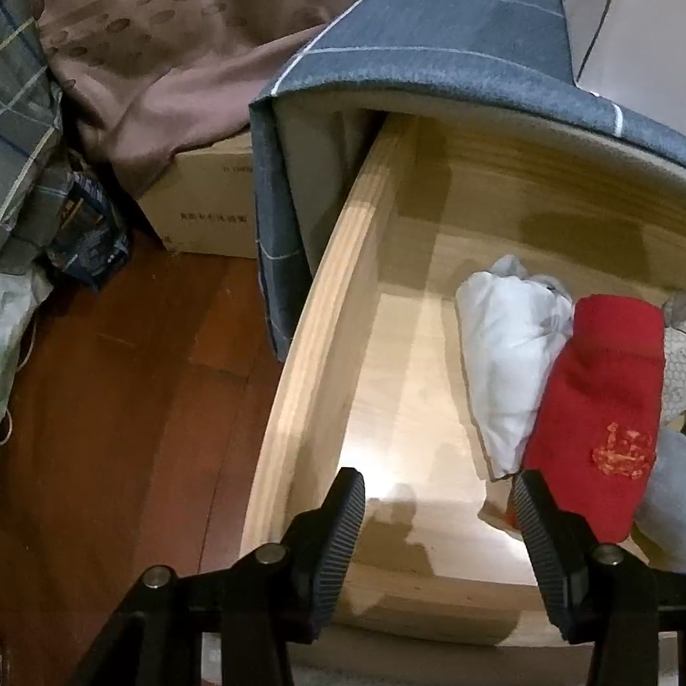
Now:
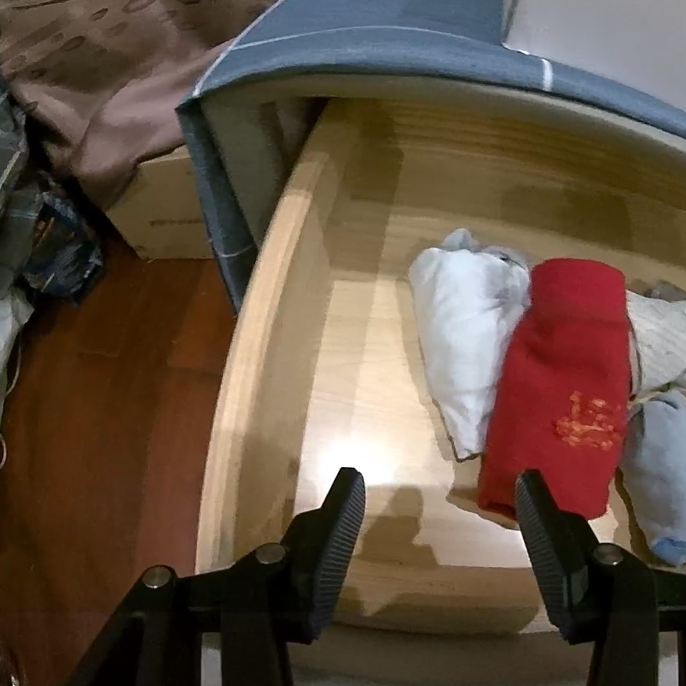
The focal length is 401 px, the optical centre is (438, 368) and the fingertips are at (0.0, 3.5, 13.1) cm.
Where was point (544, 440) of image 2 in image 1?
[580, 467]
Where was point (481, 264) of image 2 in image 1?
[529, 292]
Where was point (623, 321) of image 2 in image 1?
[659, 358]
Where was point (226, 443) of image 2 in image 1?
[281, 447]
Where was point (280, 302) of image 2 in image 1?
[340, 313]
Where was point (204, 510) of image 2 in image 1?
[252, 511]
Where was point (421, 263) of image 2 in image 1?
[471, 286]
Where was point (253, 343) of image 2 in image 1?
[311, 351]
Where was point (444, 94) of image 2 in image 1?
[516, 126]
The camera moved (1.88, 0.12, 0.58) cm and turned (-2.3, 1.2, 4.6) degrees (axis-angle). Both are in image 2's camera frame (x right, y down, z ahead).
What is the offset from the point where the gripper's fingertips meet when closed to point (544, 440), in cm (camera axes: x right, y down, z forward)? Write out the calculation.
Same point in image 1: (580, 467)
Lens distortion: too large to triangulate
Estimated depth ≈ 16.6 cm
Right of the camera ≈ 4.5 cm
Down from the camera ≈ 3.1 cm
Offset = (right, down, depth) − fingertips = (4.5, 3.1, 16.6) − (0.0, 3.5, 13.1) = (4.5, -0.4, 3.5) cm
Between the fingers? no
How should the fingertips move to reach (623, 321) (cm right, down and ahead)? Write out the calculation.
Same point in image 1: (659, 358)
Lens distortion: too large to triangulate
Estimated depth ≈ 16.9 cm
Right of the camera ≈ 8.4 cm
Down from the camera ≈ -2.1 cm
Offset = (right, down, depth) − fingertips = (8.4, -2.1, 16.9) − (0.0, 3.5, 13.1) = (8.4, -5.6, 3.8) cm
Between the fingers? no
